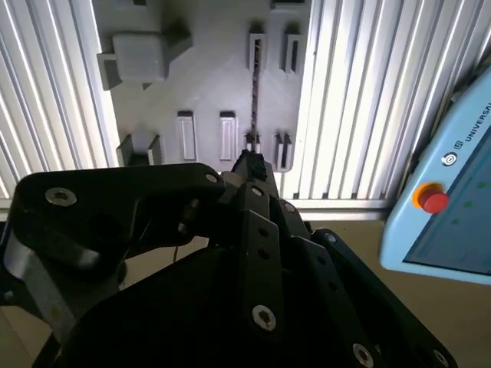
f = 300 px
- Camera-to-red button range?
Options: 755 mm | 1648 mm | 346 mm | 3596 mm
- 346 mm
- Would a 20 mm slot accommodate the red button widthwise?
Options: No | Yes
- No
